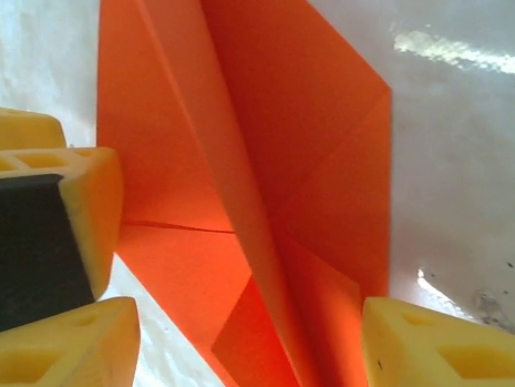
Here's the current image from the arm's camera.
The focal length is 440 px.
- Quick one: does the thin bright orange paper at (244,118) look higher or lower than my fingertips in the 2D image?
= higher
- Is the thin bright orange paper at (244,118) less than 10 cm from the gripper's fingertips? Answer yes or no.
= yes
